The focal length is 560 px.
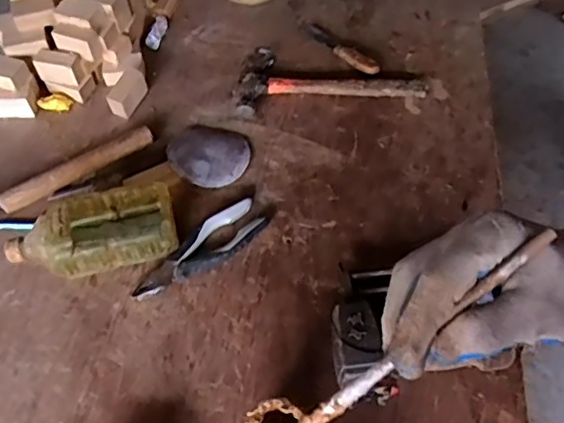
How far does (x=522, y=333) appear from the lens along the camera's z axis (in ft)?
1.027

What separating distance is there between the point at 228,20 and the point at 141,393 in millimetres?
643

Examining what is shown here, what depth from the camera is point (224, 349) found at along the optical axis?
67.7cm

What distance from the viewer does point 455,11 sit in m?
0.984

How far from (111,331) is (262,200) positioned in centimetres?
25.6

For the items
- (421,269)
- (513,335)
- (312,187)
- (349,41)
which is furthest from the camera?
(349,41)

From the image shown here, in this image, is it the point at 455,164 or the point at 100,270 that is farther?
the point at 455,164

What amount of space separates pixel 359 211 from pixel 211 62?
36.7 cm

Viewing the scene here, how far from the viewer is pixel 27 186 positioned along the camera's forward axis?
768mm

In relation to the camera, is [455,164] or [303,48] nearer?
[455,164]

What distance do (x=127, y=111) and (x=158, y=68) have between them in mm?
109

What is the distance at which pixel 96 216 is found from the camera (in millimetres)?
759

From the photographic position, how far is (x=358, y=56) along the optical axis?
2.981ft

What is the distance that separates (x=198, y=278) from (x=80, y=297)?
5.92 inches

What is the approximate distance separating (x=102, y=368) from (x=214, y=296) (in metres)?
0.155

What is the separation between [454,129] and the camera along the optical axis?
84.6 centimetres

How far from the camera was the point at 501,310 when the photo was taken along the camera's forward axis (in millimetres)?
318

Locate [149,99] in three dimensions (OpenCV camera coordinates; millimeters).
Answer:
(-212, -179, 901)

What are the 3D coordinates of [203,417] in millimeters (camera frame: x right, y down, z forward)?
(-88, 230, 630)

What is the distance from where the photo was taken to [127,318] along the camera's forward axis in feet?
2.279

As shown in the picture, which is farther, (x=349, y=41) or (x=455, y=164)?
(x=349, y=41)

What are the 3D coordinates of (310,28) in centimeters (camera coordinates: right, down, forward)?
(4.9, -31.7, 97.7)

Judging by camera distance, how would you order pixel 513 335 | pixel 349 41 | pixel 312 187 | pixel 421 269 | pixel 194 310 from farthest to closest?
1. pixel 349 41
2. pixel 312 187
3. pixel 194 310
4. pixel 421 269
5. pixel 513 335
